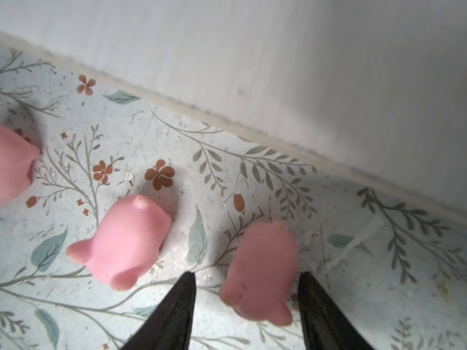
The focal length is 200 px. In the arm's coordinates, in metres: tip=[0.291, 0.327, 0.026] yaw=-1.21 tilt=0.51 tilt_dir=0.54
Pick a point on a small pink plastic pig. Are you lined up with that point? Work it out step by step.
Small pink plastic pig: pixel (256, 287)
Going straight down, the gripper lands at: (245, 282)
Gap right in the image ≈ 0.006 m
Gap up in the image ≈ 0.002 m
Image right, in the arm's axes = (cos(yaw), sin(yaw)) = (cos(-1.21), sin(-1.21)) = (0.353, -0.936)
Image up, in the arm's axes = (-sin(yaw), cos(yaw)) = (0.936, 0.353)
Move = gap right · image right + gap up · image up = 0.006 · (0.353, -0.936) + 0.002 · (0.936, 0.353) = (0.004, -0.005) m
Target = tip + move = (0.291, 0.327) + (0.004, -0.005) = (0.295, 0.322) m
Length of the move = √(0.004² + (-0.005)²) = 0.006 m
Lined up (within 0.02 m)? 0.006 < 0.02, so yes
